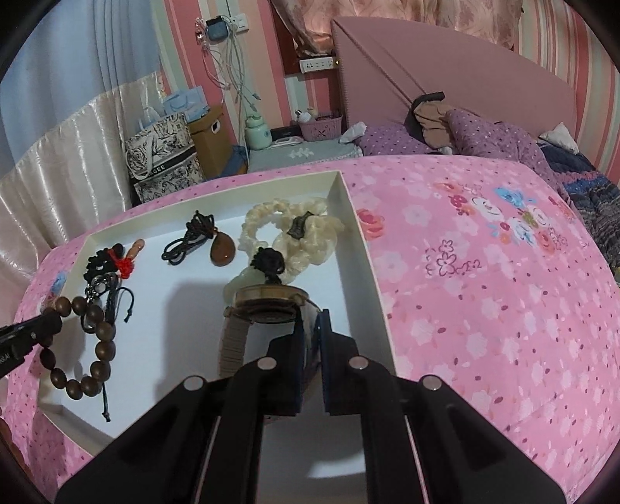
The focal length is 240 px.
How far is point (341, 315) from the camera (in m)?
0.153
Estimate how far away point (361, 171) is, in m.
0.239
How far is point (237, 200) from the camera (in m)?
0.212
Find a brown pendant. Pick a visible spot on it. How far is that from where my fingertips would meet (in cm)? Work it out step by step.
Where the fingertips would meet: pixel (313, 320), depth ~ 12.9 cm
Brown pendant: pixel (223, 249), depth ~ 19.3 cm
Forward = object depth - fingertip depth = 19.3 - 12.9 = 6.4 cm
Right of the fingertips ~ -7.6 cm
Down from the fingertips ~ -4.1 cm
Distance = sqrt(forward**2 + right**2 + down**2) = sqrt(6.4**2 + (-7.6)**2 + (-4.1)**2) = 10.7 cm
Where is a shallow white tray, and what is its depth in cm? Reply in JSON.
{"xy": [310, 455], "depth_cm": 10.0}
